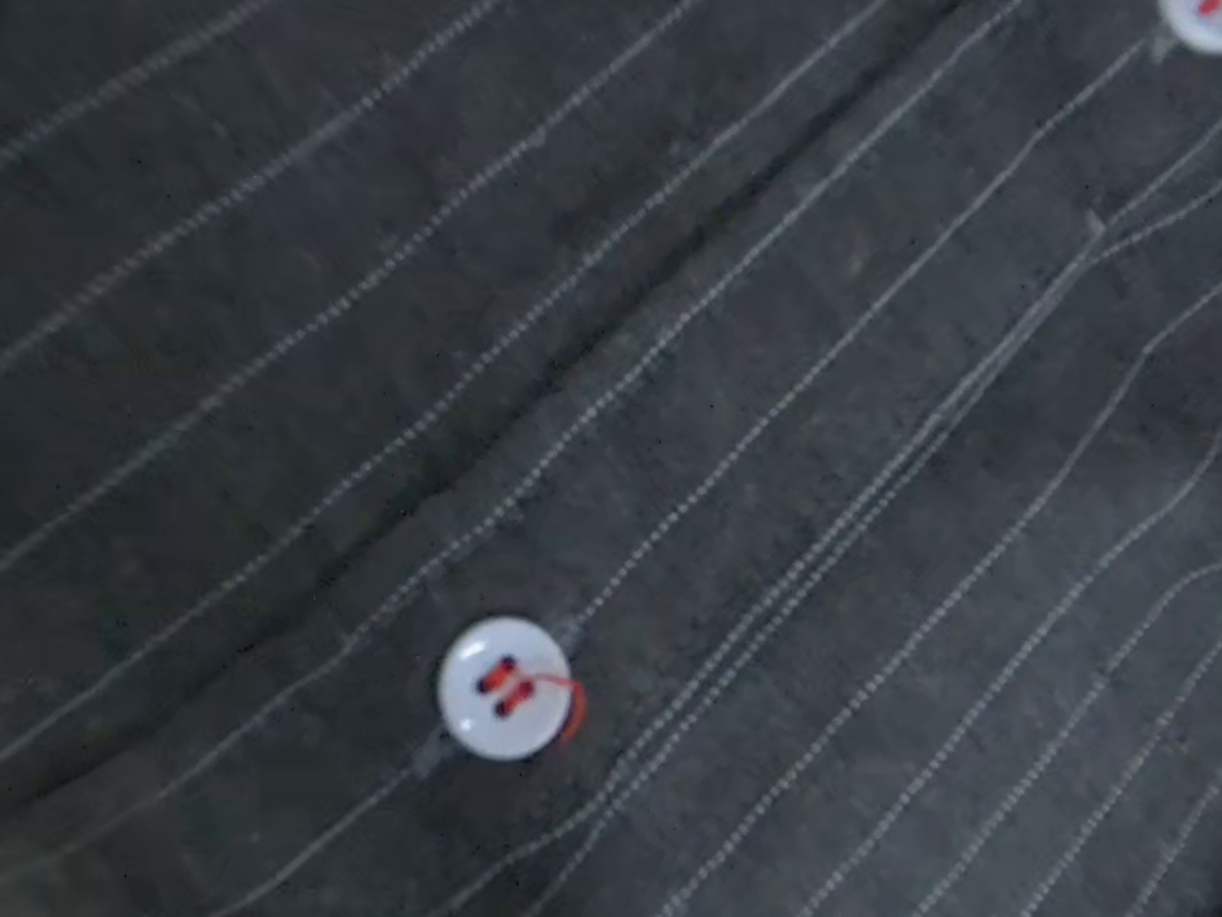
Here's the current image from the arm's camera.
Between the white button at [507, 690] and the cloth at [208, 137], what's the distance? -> 53 millimeters
